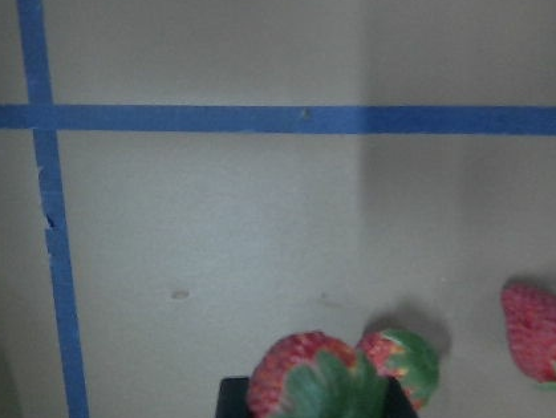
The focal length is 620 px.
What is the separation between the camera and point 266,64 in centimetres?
21.3

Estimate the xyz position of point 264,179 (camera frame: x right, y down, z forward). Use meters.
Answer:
(-0.005, -0.011, 0.225)

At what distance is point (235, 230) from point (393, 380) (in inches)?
3.77

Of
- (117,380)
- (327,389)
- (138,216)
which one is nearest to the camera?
(327,389)

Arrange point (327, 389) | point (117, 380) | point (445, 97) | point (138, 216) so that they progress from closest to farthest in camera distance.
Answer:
point (327, 389), point (445, 97), point (138, 216), point (117, 380)

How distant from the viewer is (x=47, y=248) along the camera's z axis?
0.246 m

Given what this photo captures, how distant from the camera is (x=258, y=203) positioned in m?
0.229

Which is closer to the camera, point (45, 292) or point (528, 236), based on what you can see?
point (528, 236)

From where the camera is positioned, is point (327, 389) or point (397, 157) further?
point (397, 157)

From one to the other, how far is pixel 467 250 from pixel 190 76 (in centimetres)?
11.7

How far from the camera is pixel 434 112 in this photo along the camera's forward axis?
0.210 m

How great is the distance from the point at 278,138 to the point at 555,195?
3.84 inches

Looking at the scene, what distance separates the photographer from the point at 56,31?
219mm

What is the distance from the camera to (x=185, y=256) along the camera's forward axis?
0.240 metres

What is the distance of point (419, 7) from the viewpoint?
0.658 ft

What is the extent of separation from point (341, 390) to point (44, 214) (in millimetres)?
156

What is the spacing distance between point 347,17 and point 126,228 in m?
0.114

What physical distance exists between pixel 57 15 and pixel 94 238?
0.279 feet

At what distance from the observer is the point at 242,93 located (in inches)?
8.54

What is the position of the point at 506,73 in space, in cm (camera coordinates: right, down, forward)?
(7.5, -4.5, 20.3)

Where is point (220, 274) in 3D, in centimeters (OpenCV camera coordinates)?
(-2.2, 2.5, 24.0)

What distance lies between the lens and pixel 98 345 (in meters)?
0.257
